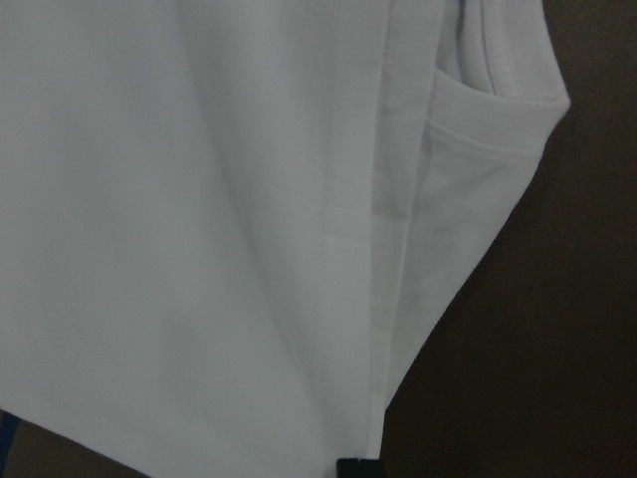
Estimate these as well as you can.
Query: For this image, determine the depth of point x=605, y=63.
Result: The depth of point x=605, y=63 is 19.9 cm.
Query: Which is nearer in depth, point x=506, y=186 or point x=29, y=77?
Result: Out of point x=506, y=186 and point x=29, y=77, closest to the camera is point x=506, y=186.
Query: Along the viewing direction, how far away is point x=593, y=384?
Result: Measured from the camera, point x=593, y=384 is 19.1 cm away.
Query: camera to point x=136, y=40 distance pls
Result: From the lens, point x=136, y=40 is about 23.6 cm away.
Query: Need depth of point x=5, y=114 from the camera.
Result: From the viewpoint of this photo, point x=5, y=114 is 24.5 cm away.
Query: Need depth of point x=312, y=371 from the camera.
Result: The z-distance from the camera to point x=312, y=371 is 18.0 cm.
Query: how far between point x=136, y=40 and point x=312, y=371
Result: The distance from point x=136, y=40 to point x=312, y=371 is 18.8 cm.
